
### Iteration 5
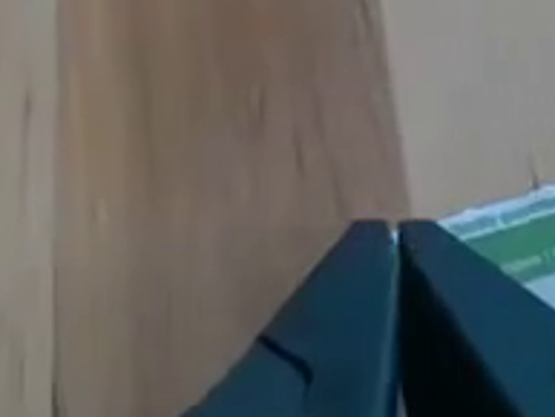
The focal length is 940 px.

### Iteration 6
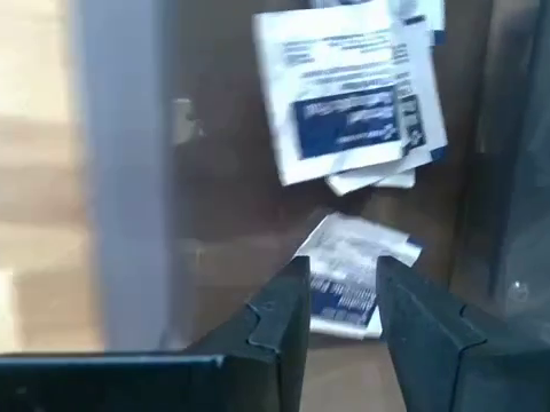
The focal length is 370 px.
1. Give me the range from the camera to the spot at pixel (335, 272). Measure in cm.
approximately 14.8 cm
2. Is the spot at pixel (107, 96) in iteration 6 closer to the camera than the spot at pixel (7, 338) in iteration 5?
no
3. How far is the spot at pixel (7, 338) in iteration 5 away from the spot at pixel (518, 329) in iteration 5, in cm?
approximately 5.7 cm
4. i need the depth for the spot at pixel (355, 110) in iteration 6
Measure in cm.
approximately 12.5 cm
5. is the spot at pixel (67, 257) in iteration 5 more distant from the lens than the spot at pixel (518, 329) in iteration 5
yes
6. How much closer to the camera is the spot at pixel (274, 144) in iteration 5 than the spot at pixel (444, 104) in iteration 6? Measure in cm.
3.4 cm
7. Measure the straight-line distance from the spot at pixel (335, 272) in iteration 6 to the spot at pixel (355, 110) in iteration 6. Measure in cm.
approximately 6.4 cm
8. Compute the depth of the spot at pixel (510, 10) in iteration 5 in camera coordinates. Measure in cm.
approximately 11.3 cm
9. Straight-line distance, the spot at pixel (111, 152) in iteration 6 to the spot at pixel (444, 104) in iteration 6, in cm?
approximately 12.8 cm
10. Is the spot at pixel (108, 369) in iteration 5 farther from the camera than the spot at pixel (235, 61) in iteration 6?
no
